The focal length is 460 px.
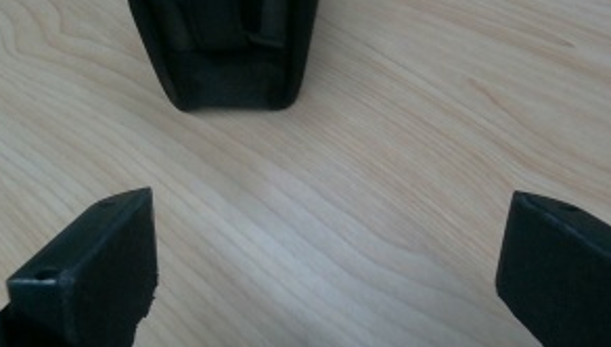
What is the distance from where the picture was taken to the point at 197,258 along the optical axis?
158 millimetres

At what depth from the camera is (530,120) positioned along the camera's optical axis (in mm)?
204

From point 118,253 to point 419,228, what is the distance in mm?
117

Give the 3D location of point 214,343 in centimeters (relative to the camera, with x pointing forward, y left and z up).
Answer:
(13.9, 2.9, -5.4)

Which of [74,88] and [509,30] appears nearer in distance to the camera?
[74,88]

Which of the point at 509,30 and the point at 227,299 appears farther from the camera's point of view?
the point at 509,30

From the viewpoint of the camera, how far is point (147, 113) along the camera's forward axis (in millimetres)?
206

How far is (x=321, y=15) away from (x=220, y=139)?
105 mm

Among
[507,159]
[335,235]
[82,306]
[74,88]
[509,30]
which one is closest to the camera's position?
[82,306]

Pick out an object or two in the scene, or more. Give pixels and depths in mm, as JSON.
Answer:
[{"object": "black pouch", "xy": [224, 19], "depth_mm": 168}]

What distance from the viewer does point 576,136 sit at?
19.7 cm

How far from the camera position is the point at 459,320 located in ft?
0.476

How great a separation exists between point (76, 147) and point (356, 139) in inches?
4.77

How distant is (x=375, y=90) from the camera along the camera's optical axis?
0.710 ft

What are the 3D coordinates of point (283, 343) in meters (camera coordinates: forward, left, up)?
(0.139, 0.007, -0.053)

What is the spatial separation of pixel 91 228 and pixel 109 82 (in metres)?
0.166

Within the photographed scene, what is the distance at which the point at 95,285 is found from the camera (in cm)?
6.8

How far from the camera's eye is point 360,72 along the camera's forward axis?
22.5 centimetres
